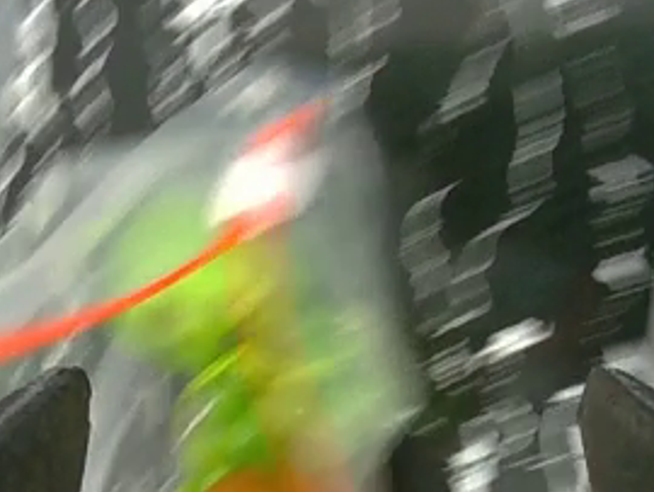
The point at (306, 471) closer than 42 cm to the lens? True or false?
True

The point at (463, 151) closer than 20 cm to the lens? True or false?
False

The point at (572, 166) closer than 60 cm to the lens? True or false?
True

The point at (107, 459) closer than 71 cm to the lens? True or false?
True

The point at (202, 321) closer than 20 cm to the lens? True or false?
False

